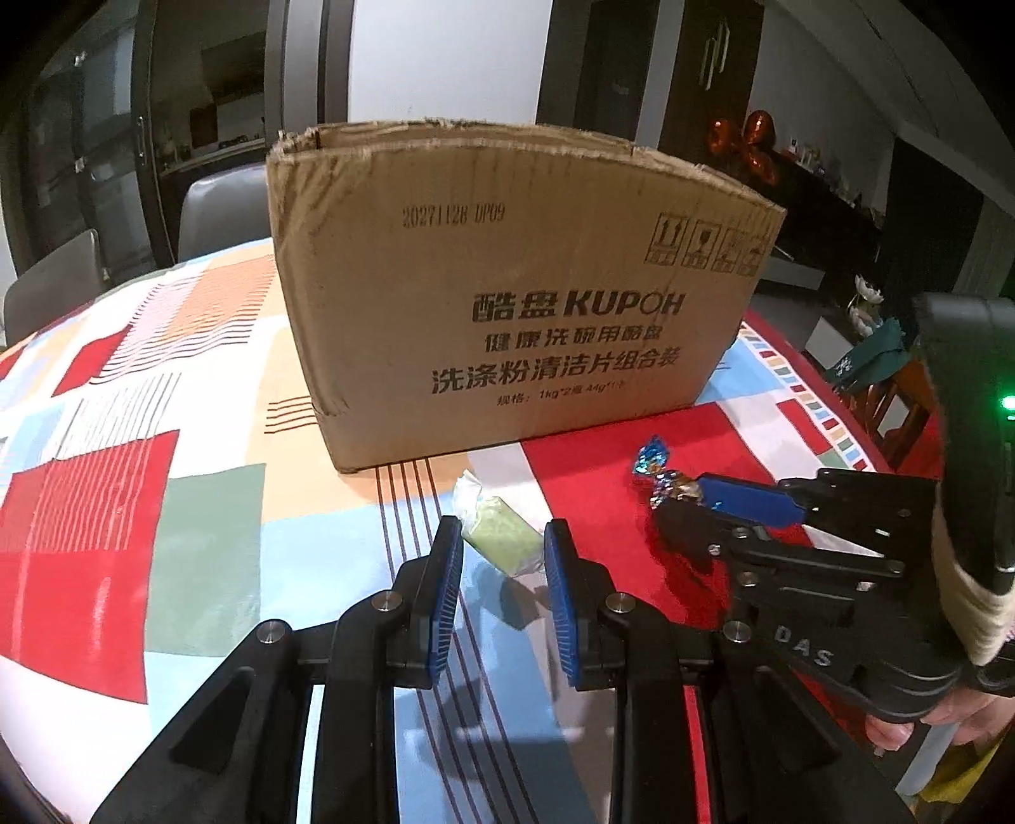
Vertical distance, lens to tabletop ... 16.3 cm.
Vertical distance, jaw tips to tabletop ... 4.3 cm.
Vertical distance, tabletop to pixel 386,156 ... 14.8 cm.
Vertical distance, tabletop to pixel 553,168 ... 14.4 cm.
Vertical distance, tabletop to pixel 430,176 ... 14.0 cm.
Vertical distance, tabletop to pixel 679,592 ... 0.0 cm.
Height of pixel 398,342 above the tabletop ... 7.8 cm.
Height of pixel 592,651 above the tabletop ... 8.4 cm.
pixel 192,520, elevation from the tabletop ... 0.0 cm.
